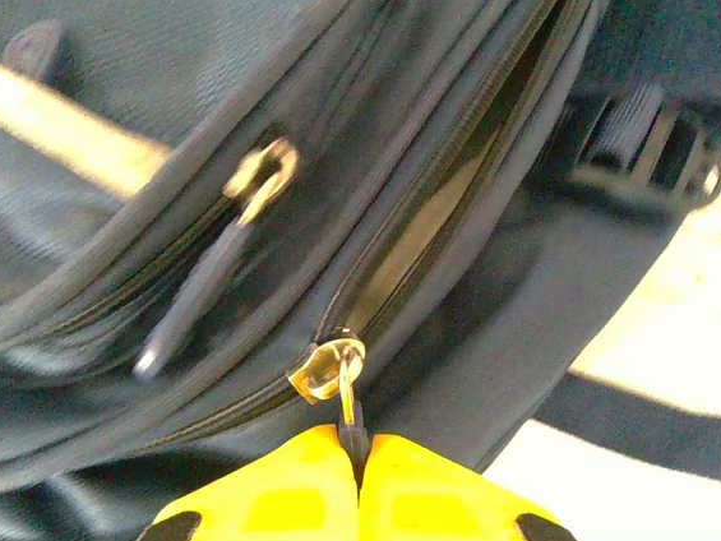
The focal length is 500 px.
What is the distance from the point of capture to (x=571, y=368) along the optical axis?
0.184 meters

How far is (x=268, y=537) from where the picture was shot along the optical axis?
0.060 metres

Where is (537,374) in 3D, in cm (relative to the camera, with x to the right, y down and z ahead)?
(5.7, 3.4, 16.2)

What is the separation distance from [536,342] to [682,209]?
0.069m

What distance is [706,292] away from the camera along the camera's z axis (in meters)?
0.181

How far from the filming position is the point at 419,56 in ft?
0.323

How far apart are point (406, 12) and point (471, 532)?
88 mm

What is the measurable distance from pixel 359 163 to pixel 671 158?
124mm

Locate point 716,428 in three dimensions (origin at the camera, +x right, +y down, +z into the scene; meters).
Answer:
(0.121, 0.054, 0.170)

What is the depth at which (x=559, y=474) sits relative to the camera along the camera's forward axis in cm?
17.6

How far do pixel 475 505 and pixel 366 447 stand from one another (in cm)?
2.2

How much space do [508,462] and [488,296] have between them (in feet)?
0.208

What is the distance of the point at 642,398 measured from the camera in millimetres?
177

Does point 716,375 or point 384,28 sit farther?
point 716,375

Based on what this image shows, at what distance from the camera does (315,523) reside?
0.062 meters

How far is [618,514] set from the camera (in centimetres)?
16.9

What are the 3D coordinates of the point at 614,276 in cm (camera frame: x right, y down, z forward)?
(8.7, 0.2, 17.2)

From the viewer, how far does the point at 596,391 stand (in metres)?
0.181

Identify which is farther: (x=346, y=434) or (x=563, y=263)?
(x=563, y=263)

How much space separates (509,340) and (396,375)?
3.9cm
